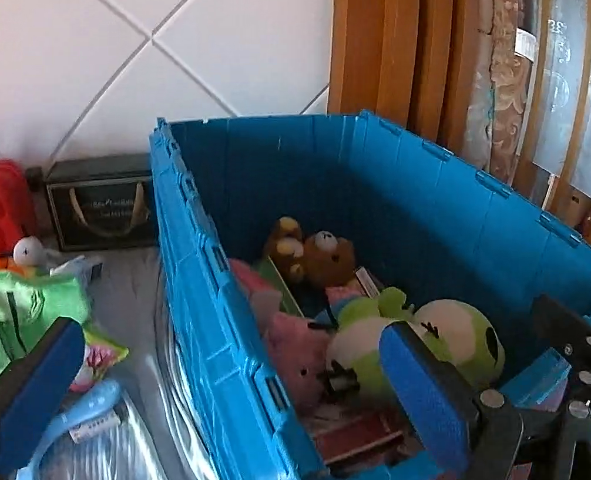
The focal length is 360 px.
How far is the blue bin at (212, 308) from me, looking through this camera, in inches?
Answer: 8.5 in
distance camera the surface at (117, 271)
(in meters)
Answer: 0.619 m
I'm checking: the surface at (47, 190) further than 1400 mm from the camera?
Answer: No
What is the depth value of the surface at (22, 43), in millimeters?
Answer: 494 mm
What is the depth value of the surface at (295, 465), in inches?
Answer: 5.1 in
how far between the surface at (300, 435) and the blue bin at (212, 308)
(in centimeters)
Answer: 10.1 cm
